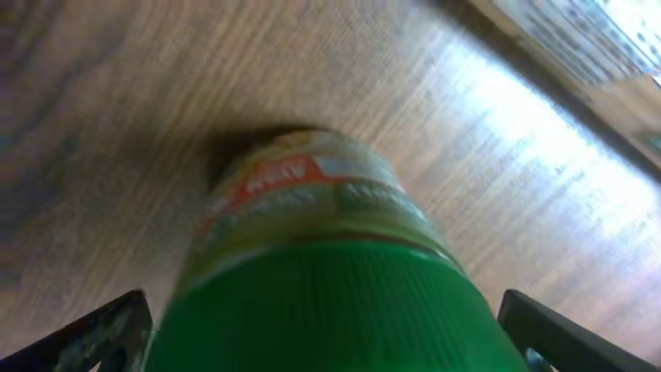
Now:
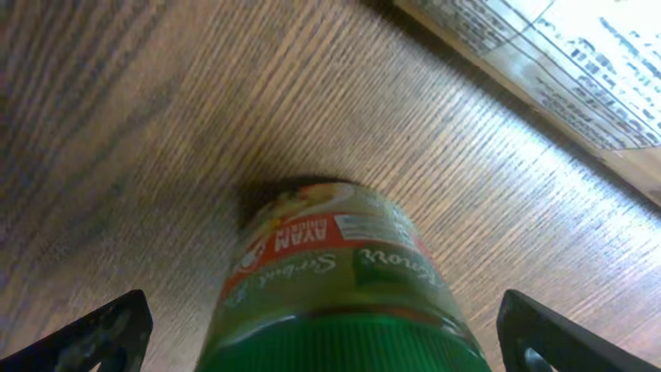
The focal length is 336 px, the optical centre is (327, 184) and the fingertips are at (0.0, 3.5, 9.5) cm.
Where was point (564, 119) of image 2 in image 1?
[550, 49]
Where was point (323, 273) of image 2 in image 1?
[303, 205]
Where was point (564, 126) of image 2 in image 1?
[549, 60]
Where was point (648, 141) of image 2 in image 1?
[638, 69]
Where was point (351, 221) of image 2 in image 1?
[332, 160]
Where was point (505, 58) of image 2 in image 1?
out of view
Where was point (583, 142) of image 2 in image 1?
[568, 78]
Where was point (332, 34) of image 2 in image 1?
out of view
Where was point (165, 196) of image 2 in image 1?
[126, 151]
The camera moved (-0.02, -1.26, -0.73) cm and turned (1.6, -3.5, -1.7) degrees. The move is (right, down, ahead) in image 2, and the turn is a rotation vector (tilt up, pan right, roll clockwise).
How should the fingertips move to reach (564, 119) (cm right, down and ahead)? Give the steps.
Same point in image 1: (550, 49)
Lens distortion: small
Corrected for the turn = (550, 49) rotated by (-1.6, 3.5, 1.7) degrees = (582, 61)
Parallax in y = 61 − 119 = -58 px
Pixels from centre = 61 − 184 = -123 px
Depth = (focal length × move down − pixels from centre × move ahead) ÷ parallax = (336 × (-1.26) − (-123) × (-0.73)) ÷ (-58) = (-423.36 − 89.79) ÷ (-58) = -513.15 ÷ (-58) = 8.8 cm
Right of the camera = (x − centre x) × depth ÷ focal length = (564 − 327) × 8.8 ÷ 336 = 6.2 cm
Down from the camera = (y − centre y) × depth ÷ focal length = (119 − 184) × 8.8 ÷ 336 = -1.7 cm
Offset = (right, down, depth) − fingertips = (6.2, -1.7, 8.8) − (0.0, 3.5, 9.5) = (6.2, -5.2, -0.7) cm
Between the fingers? no
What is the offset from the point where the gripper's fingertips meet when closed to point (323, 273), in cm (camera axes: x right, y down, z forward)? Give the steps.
Same point in image 1: (303, 205)
Lens distortion: small
Corrected for the turn = (303, 205) rotated by (-1.6, 3.5, 1.7) degrees = (323, 214)
Parallax in y = 214 − 273 = -59 px
Pixels from centre = 214 − 184 = 30 px
Depth = (focal length × move down − pixels from centre × move ahead) ÷ parallax = (336 × (-1.26) − 30 × (-0.73)) ÷ (-59) = (-423.36 − (-21.9)) ÷ (-59) = -401.46 ÷ (-59) = 6.8 cm
Right of the camera = (x − centre x) × depth ÷ focal length = (323 − 327) × 6.8 ÷ 336 = -0.1 cm
Down from the camera = (y − centre y) × depth ÷ focal length = (273 − 184) × 6.8 ÷ 336 = 1.8 cm
Offset = (right, down, depth) − fingertips = (-0.1, 1.8, 6.8) − (0.0, 3.5, 9.5) = (-0.1, -1.7, -2.7) cm
Between the fingers? no
